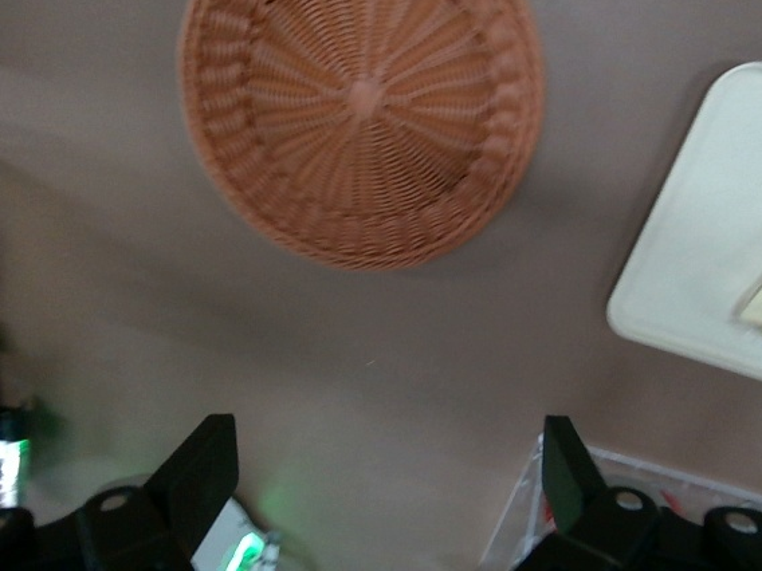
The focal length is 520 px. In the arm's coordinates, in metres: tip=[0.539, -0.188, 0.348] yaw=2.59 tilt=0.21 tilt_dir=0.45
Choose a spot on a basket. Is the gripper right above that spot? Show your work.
Basket: at (362, 65)
Spot straight below the gripper: (458, 193)
Gap right in the image ≈ -0.084 m
Gap up in the image ≈ 0.110 m
Image right, in the arm's axes = (cos(yaw), sin(yaw)) = (cos(2.59), sin(2.59)) = (-0.852, 0.524)
Image up, in the arm's axes = (-sin(yaw), cos(yaw)) = (-0.524, -0.852)
Move = gap right × image right + gap up × image up = -0.084 × (-0.852, 0.524) + 0.110 × (-0.524, -0.852) = (0.014, -0.138) m
Target = tip + move = (0.539, -0.188) + (0.014, -0.138) = (0.553, -0.326) m
Length of the move = √(0.014² + (-0.138)²) = 0.139 m
Lined up (within 0.02 m)? 0.139 ≥ 0.02, so no
